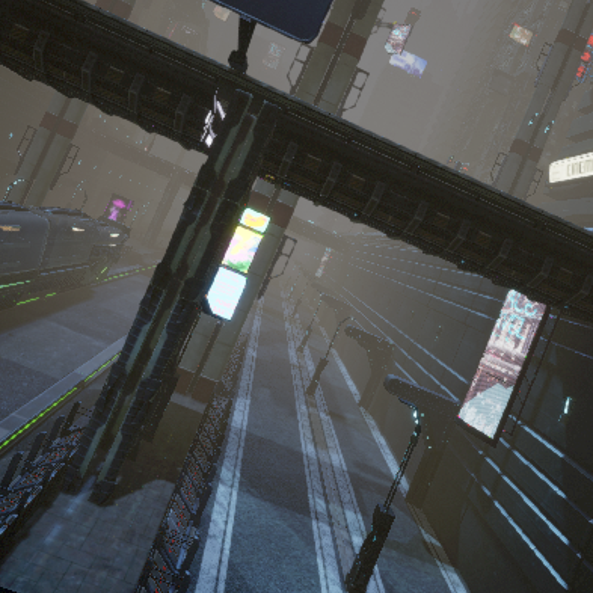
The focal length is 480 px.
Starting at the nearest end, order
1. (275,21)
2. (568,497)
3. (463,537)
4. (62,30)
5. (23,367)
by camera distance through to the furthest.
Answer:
(275,21)
(62,30)
(568,497)
(463,537)
(23,367)

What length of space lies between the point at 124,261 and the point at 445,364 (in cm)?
3837

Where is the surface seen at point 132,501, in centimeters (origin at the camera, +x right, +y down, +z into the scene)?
(-468, 573, 1511)

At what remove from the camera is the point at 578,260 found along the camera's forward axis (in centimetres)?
1355

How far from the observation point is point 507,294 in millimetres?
21929

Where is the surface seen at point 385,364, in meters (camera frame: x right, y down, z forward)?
(6.28, 4.46, 34.47)

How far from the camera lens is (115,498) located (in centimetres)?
1493

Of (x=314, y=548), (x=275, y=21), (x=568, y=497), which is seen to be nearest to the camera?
(x=275, y=21)

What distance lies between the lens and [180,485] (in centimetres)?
1497

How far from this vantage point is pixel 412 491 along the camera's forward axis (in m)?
23.0

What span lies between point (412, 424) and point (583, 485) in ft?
43.7

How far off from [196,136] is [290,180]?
9.44 feet

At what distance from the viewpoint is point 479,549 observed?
18390mm

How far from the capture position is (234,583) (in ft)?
45.2

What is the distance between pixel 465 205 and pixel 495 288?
450 inches

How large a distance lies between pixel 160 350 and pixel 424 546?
13.2 metres

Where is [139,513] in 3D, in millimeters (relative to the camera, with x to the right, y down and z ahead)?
(-4351, 5918, 14763)

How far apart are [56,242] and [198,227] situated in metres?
15.0

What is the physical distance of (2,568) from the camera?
37.2ft

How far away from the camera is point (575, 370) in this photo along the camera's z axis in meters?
16.1

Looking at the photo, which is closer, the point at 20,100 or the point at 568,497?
the point at 568,497

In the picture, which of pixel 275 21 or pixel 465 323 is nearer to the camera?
pixel 275 21

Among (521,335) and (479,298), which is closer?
(521,335)
